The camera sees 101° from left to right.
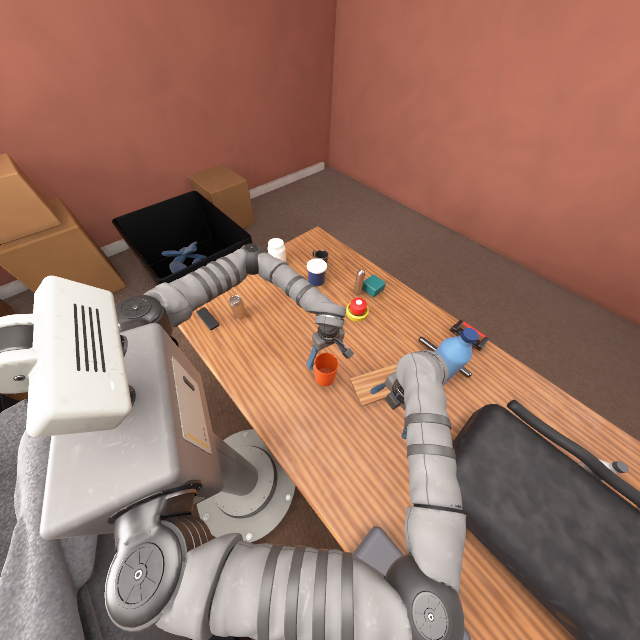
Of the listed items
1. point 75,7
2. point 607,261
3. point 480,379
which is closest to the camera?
point 480,379

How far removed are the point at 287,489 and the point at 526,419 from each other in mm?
1192

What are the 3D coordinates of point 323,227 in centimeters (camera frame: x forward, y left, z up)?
(293.3, -3.9, 103.7)

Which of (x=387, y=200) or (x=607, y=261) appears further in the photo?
(x=387, y=200)

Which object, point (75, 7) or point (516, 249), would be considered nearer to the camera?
point (75, 7)

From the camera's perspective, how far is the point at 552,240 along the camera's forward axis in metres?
2.36

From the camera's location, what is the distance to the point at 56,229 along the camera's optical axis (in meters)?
1.79

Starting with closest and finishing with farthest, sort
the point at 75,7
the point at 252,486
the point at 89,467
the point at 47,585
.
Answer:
the point at 89,467 → the point at 47,585 → the point at 252,486 → the point at 75,7

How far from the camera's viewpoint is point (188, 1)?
1924 millimetres

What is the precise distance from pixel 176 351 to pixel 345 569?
1.669 ft

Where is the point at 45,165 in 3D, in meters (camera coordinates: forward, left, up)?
(1.932, 2.028, 1.141)

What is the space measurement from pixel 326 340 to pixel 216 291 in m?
0.35

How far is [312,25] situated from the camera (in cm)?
257.7

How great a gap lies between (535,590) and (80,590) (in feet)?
4.17

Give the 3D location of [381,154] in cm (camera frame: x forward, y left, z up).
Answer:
(312.0, -73.4, 197.4)

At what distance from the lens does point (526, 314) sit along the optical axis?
227.3cm

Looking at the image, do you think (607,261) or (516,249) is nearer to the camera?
(607,261)

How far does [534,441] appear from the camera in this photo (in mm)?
825

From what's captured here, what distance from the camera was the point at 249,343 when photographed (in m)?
1.19

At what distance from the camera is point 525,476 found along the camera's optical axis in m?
0.77

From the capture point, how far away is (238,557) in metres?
0.36

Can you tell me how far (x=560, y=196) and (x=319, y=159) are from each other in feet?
9.08

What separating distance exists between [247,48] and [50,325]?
3182 millimetres
